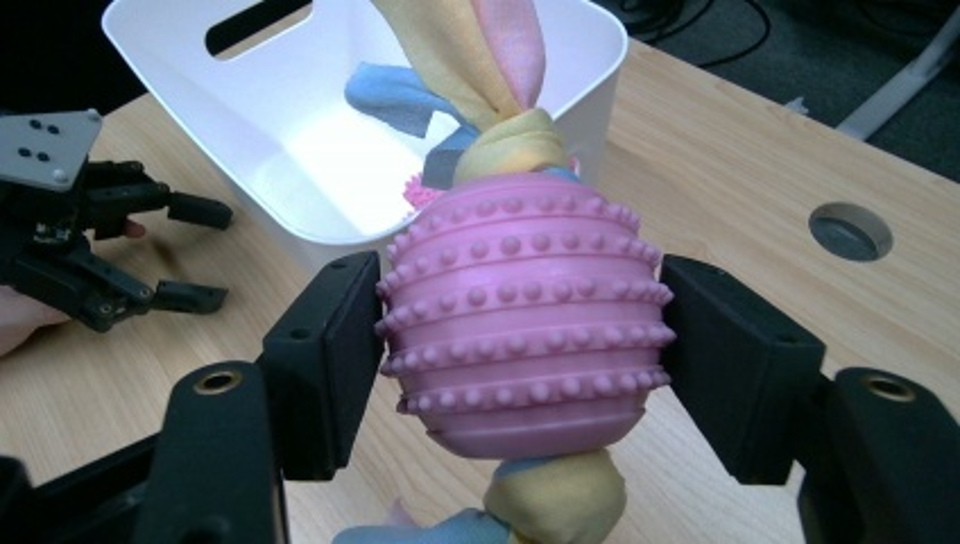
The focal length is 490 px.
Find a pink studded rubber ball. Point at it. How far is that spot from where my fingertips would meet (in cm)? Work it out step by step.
Where the fingertips would meet: at (518, 300), depth ≈ 11.2 cm
Pink studded rubber ball: at (524, 295), depth ≈ 7.4 cm
Forward = object depth - fingertip depth = 7.4 - 11.2 = -3.8 cm
Right of the fingertips ≈ -0.2 cm
Down from the fingertips ≈ -0.3 cm
Straight-line distance = sqrt(forward^2 + right^2 + down^2) = sqrt((-3.8)^2 + (-0.2)^2 + (-0.3)^2) = 3.8 cm
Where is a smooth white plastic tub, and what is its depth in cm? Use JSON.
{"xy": [318, 164], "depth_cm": 39.9}
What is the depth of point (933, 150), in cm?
123.1
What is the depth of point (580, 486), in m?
0.08
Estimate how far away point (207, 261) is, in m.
0.36
